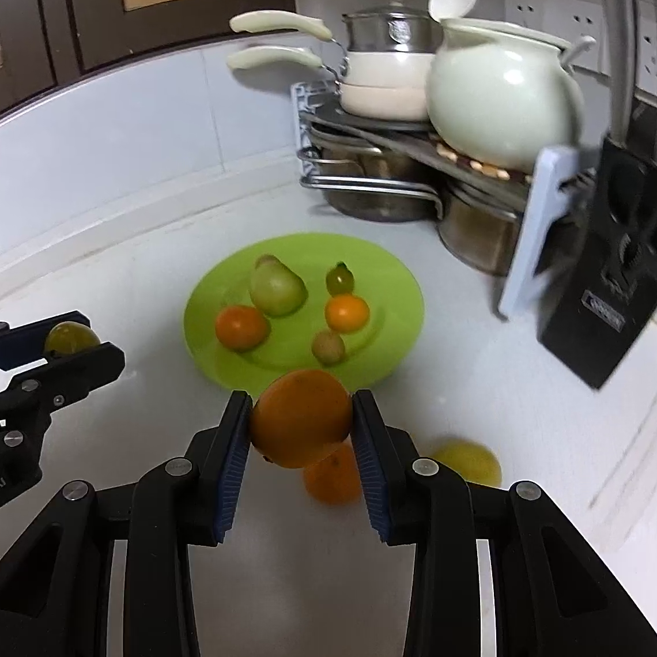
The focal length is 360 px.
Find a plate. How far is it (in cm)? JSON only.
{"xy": [386, 283], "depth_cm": 33.8}
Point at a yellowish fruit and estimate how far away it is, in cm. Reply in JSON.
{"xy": [476, 463], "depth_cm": 16.8}
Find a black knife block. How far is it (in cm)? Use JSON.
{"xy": [591, 309], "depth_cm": 21.7}
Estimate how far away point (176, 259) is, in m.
0.431
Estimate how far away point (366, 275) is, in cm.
35.6
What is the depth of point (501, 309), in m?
0.283
